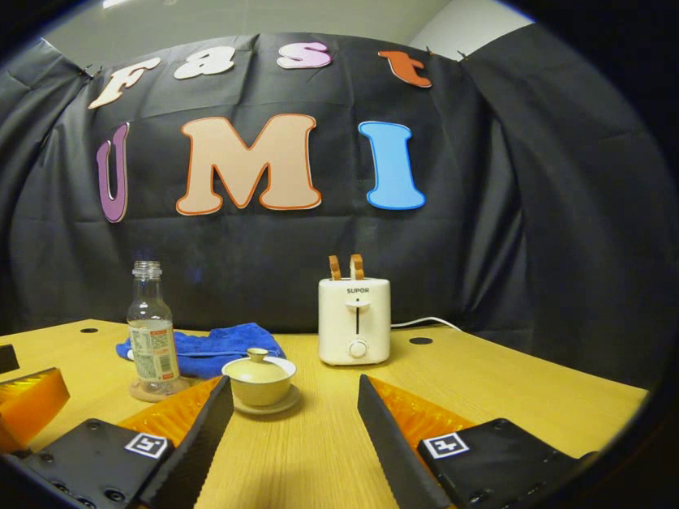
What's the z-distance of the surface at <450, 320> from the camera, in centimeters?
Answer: About 70.7 centimeters
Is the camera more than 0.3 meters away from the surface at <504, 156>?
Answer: Yes
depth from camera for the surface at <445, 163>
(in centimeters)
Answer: About 71.0 centimeters
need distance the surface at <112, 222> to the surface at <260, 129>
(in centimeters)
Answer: About 55.0 centimeters
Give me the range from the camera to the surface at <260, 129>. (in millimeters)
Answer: About 634 millimeters
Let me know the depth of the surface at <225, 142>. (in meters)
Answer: About 0.603 meters
